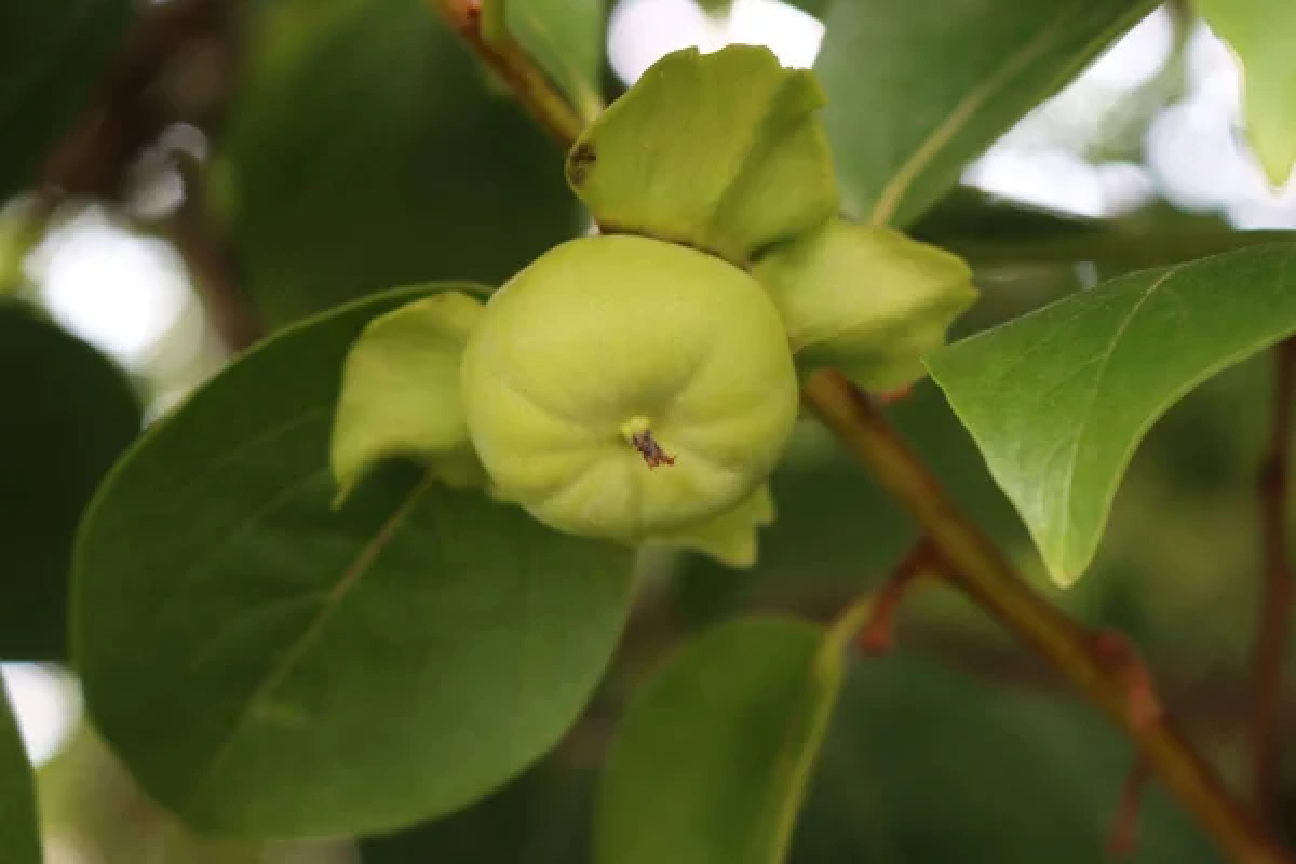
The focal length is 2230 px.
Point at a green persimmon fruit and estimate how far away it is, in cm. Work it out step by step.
Location: (629, 387)
Edge pixels: (465, 396), (793, 379)
Apparent span = sqrt((793 - 465)^2 + (396 - 379)^2) = 328 px
Physical span: about 2.8 cm
Distance from the camera = focal length * physical span / apparent span = 2230 * 2.8 / 328 = 19.0 cm
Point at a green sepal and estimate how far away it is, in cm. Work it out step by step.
Location: (709, 154)
Edge pixels: (567, 167), (826, 143)
Apparent span = sqrt((826 - 567)^2 + (167 - 143)^2) = 260 px
Physical span: about 2.3 cm
Distance from the camera = focal length * physical span / apparent span = 2230 * 2.3 / 260 = 19.7 cm
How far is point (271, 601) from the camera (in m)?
0.221
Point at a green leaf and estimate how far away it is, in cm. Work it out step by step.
Location: (325, 616)
Edge pixels: (83, 530), (584, 703)
Apparent span = sqrt((584 - 83)^2 + (703 - 530)^2) = 530 px
Physical span: about 5.3 cm
Distance from the camera = focal length * physical span / apparent span = 2230 * 5.3 / 530 = 22.3 cm
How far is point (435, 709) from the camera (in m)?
0.226
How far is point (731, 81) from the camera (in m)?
0.189
